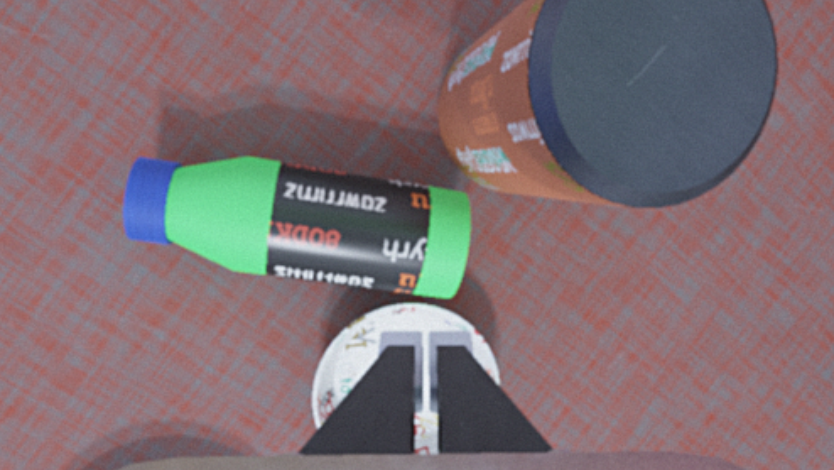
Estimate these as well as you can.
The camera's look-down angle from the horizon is 79 degrees.
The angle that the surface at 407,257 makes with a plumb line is 75 degrees.
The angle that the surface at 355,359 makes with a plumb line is 90 degrees.
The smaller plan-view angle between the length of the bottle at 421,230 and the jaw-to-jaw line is 10 degrees.
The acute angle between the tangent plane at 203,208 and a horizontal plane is 20 degrees.
